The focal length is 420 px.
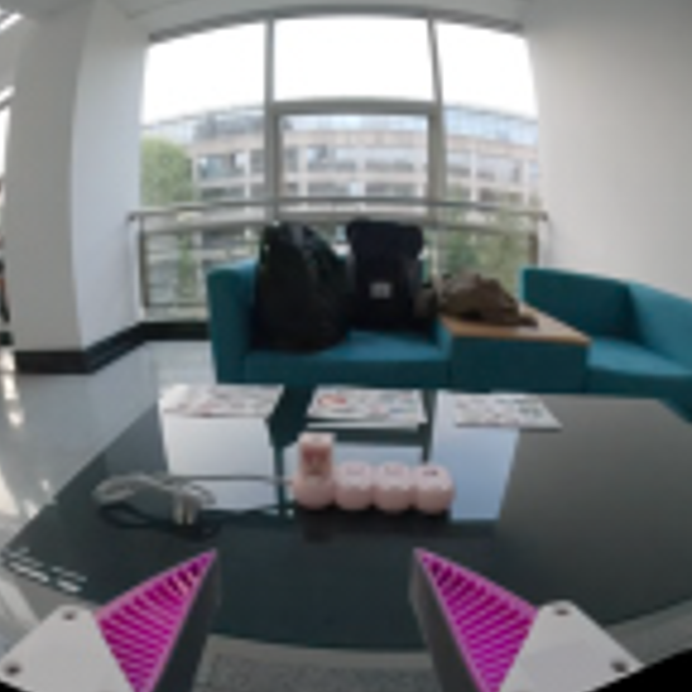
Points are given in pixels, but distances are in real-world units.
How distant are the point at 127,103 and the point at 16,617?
11.851 ft

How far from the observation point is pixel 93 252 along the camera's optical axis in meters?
2.613

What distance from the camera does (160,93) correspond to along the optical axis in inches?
118.18

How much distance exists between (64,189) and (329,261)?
2.138m

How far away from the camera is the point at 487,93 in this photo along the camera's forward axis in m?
2.868

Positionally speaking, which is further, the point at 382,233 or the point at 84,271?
the point at 84,271

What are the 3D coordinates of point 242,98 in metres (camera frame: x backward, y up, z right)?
(-3.022, 2.121, -0.805)

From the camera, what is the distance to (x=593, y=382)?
1.170m

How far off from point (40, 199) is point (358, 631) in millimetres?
3204

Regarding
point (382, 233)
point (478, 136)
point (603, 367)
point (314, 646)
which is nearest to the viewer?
point (314, 646)

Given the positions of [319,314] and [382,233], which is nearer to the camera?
[319,314]

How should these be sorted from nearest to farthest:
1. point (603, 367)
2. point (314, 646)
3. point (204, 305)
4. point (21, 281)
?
point (314, 646) < point (603, 367) < point (21, 281) < point (204, 305)

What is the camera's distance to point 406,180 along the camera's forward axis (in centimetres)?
316.7

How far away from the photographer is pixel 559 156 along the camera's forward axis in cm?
250.8

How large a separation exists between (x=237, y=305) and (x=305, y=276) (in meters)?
0.213

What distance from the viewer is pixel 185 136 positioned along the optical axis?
10.222 feet

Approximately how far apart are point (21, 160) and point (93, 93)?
0.735 metres

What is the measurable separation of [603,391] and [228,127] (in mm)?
3288

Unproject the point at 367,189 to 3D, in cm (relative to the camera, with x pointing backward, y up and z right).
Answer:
(-320.6, 125.4, 19.0)

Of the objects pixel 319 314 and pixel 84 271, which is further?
pixel 84 271

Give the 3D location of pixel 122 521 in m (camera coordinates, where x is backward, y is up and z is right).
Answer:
(-0.418, -0.205, -0.265)

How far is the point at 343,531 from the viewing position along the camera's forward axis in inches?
17.05

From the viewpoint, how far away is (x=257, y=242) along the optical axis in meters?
3.324
